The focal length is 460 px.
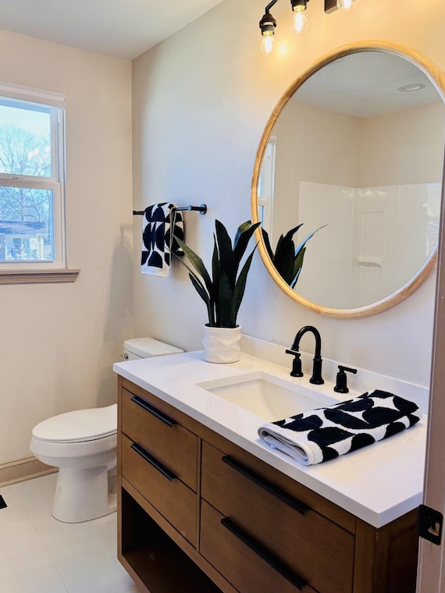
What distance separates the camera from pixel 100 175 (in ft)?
9.37

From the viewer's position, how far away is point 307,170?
1794 mm

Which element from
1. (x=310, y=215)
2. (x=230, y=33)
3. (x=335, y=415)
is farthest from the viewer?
(x=230, y=33)

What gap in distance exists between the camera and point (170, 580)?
1.84 m

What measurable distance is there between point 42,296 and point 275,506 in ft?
6.76

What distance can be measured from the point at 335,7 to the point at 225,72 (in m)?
0.67

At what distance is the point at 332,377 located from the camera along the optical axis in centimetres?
171

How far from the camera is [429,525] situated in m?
0.72

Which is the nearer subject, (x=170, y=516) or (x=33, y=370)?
(x=170, y=516)

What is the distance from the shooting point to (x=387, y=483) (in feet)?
3.28

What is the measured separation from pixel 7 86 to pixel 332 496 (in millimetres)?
2599

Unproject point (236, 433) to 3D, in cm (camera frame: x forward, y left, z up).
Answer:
(125, -4, -37)

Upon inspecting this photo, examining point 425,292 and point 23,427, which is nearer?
point 425,292

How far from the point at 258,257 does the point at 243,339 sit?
1.27 feet

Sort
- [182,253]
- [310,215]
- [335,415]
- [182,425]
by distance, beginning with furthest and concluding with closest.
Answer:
[182,253] > [310,215] > [182,425] > [335,415]

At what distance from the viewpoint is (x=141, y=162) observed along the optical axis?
9.41 ft

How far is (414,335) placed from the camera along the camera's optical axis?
1459mm

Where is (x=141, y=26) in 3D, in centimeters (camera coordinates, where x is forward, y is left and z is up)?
(241, 43, 143)

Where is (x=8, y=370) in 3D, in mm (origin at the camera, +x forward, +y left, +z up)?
(2669, 1220, -421)

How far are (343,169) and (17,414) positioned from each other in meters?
2.25

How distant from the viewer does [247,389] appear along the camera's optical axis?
180 cm

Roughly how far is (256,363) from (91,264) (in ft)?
4.63

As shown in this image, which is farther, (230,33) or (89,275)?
(89,275)
